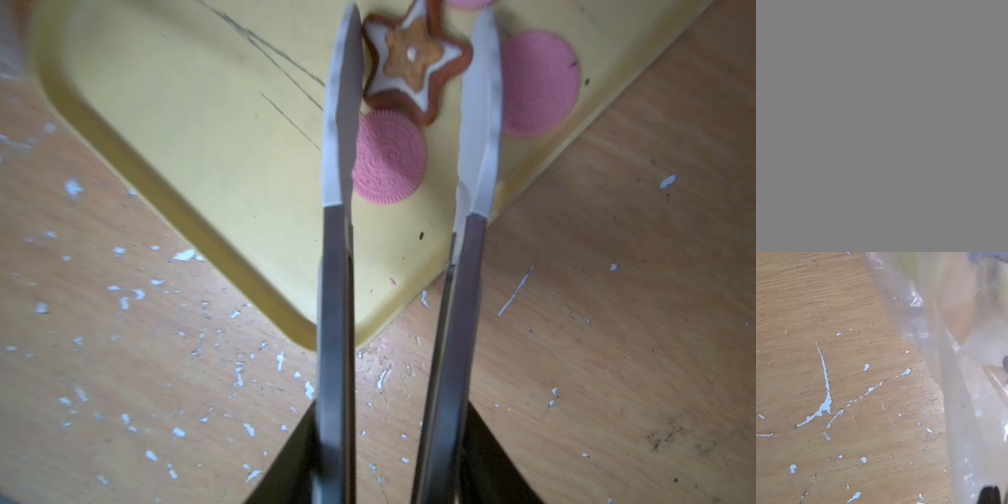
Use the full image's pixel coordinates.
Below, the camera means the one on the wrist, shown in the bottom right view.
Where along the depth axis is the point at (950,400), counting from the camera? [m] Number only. 0.231
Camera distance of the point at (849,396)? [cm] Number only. 24.0
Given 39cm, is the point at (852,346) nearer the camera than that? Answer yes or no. Yes
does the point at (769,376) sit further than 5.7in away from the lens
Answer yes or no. Yes
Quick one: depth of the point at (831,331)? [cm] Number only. 22.1
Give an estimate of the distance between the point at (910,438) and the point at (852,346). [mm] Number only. 74
